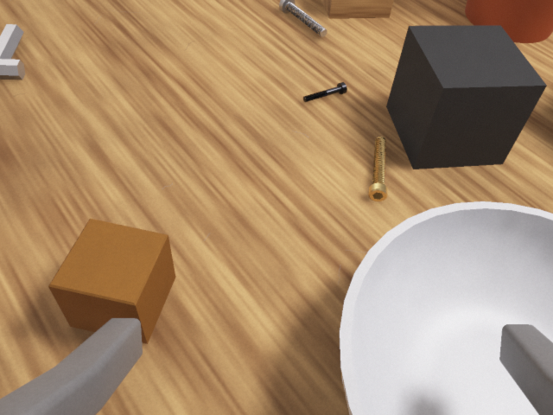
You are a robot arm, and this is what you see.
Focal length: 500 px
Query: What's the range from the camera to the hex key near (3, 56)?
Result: Depth: 243 millimeters.
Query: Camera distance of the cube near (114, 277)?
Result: Close to 148 millimeters.
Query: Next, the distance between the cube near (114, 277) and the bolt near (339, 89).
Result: Around 149 millimeters.
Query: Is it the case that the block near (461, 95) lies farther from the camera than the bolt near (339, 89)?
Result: No.
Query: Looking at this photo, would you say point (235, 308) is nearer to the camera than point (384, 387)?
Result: No.
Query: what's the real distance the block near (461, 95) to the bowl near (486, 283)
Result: It's about 72 millimeters.
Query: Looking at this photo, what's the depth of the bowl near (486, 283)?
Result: Roughly 173 millimeters from the viewpoint.
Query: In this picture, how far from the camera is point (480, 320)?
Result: That's 169 millimeters.
